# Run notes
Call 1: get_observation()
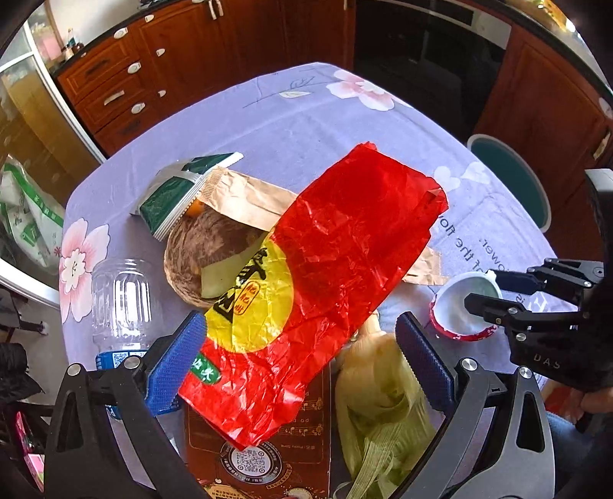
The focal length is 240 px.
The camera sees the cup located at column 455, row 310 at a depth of 5.8 inches.
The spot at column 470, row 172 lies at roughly 8.8 inches from the camera.
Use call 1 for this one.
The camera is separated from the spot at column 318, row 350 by 5.0 inches.
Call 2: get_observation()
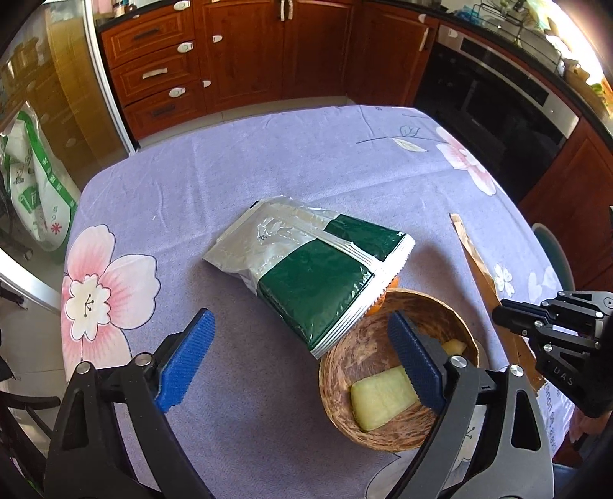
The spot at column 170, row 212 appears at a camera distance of 7.6 inches.
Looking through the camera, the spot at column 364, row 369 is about 5.3 inches away.
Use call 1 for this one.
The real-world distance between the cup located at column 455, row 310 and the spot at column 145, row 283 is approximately 9.3 inches.
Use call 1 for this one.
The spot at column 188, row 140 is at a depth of 10.9 inches.
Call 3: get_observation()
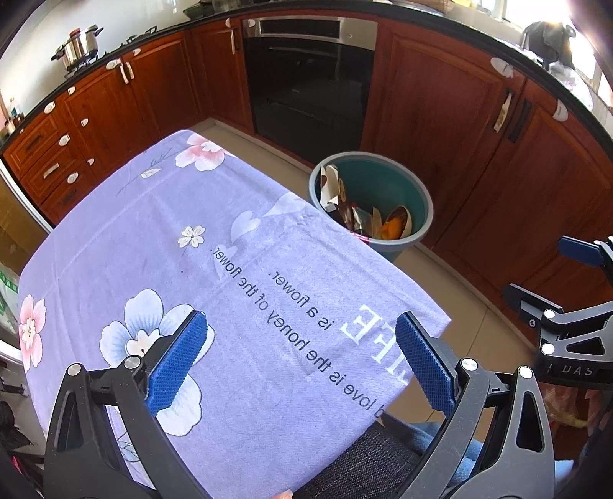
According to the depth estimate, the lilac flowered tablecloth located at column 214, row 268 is 10.1 inches from the camera.
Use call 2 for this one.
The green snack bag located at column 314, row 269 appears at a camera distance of 5.2 inches.
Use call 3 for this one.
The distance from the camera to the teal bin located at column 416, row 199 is 17.1 inches.
